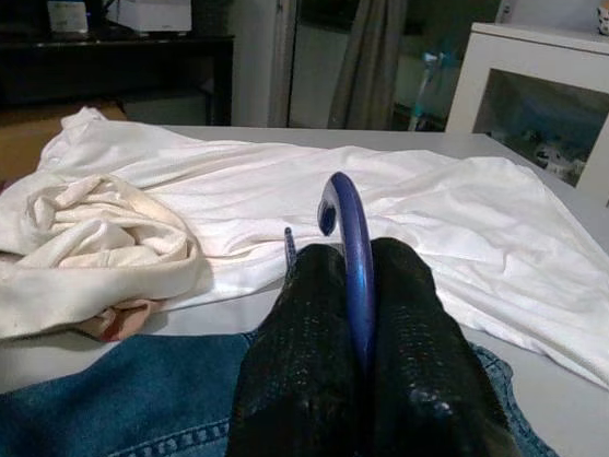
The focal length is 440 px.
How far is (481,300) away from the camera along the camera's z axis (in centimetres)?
36.9

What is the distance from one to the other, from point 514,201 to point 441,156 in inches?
5.64

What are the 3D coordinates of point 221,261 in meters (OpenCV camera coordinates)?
(-0.072, 0.028, 0.382)

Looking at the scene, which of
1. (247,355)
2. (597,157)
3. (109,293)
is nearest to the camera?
(247,355)

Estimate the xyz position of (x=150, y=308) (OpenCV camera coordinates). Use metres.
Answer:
(-0.109, 0.057, 0.315)

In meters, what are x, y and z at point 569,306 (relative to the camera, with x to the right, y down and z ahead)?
(0.229, 0.068, 0.380)

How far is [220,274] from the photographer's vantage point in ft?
1.202

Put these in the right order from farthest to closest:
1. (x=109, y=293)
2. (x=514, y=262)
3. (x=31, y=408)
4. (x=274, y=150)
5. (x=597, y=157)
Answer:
1. (x=597, y=157)
2. (x=274, y=150)
3. (x=514, y=262)
4. (x=109, y=293)
5. (x=31, y=408)

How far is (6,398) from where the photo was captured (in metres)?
0.223

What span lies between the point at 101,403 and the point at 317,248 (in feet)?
0.663

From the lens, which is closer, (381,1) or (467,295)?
(467,295)

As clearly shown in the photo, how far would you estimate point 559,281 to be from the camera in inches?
16.21

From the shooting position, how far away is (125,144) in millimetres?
569

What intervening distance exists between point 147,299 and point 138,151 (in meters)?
0.308

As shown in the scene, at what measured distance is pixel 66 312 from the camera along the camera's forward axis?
0.918 ft

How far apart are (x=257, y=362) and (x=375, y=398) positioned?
1.8cm

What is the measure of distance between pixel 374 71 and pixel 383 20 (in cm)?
15.3

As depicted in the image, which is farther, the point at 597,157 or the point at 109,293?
the point at 597,157

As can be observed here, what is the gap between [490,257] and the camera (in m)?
0.430

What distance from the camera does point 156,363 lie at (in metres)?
0.253

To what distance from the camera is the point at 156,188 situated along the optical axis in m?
0.501

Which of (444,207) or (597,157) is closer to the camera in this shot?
(444,207)

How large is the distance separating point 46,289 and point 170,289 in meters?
0.079
